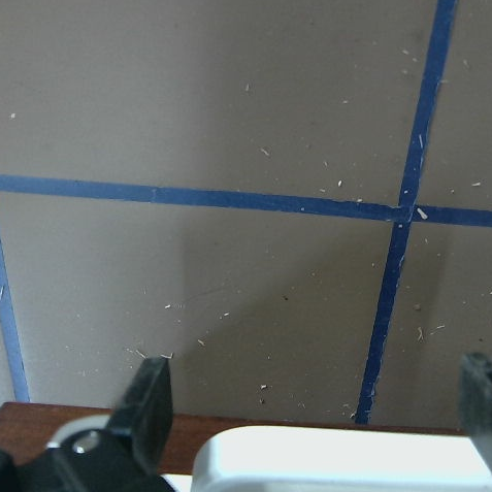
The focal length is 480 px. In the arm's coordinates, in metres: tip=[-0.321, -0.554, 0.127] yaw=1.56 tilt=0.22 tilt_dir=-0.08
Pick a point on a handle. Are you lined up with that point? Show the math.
Handle: pixel (346, 457)
Where the gripper would land: (307, 219)
Offset right in the image ≈ 0.009 m
Offset up in the image ≈ -0.028 m
Image right, in the arm's axes = (cos(yaw), sin(yaw)) = (cos(1.56), sin(1.56)) = (0.011, 1.000)
Image up, in the arm's axes = (-sin(yaw), cos(yaw)) = (-1.000, 0.011)
Move = offset right · image right + offset up · image up = 0.009 · (0.011, 1.000) + (-0.028) · (-1.000, 0.011) = (0.028, 0.009) m
New position = tip + move = (-0.321, -0.554) + (0.028, 0.009) = (-0.293, -0.545) m
Length of the move = √(0.028² + 0.009²) = 0.029 m
Lined up (within 0.02 m)? 0.029 ≥ 0.02, so no
